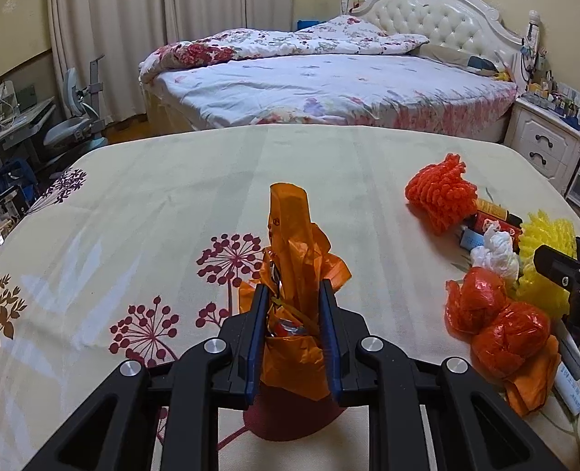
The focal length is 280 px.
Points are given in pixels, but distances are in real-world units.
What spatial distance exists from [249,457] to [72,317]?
16.2 centimetres

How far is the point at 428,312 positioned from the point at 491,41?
217.2 cm

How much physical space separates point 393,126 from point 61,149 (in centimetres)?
204.0

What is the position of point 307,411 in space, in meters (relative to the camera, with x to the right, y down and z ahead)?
(0.009, 0.093, 0.127)

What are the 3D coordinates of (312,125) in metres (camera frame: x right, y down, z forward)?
(0.032, -0.157, 0.381)

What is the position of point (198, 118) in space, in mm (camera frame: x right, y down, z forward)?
(-225, -285, 623)

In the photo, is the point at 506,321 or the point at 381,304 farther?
the point at 381,304

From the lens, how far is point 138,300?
0.18m

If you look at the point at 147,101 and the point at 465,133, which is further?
the point at 147,101

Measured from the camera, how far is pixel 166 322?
0.544ft

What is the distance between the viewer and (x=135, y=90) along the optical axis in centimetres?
204.7

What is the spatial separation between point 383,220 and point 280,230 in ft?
0.52

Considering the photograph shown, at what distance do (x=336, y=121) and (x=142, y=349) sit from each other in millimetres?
494

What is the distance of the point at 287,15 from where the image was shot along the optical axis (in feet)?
7.75

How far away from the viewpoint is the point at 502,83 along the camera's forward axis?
3.671ft

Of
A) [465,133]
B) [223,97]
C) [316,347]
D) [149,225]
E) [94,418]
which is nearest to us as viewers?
[94,418]

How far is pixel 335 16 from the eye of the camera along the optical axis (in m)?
2.28

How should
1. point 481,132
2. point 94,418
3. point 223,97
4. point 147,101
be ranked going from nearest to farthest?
point 94,418 < point 223,97 < point 481,132 < point 147,101

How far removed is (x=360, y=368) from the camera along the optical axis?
0.228 feet

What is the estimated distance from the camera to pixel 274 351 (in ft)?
0.33

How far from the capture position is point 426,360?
14.2 centimetres

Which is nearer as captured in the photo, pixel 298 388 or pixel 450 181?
pixel 298 388

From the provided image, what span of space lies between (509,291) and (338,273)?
0.13 metres
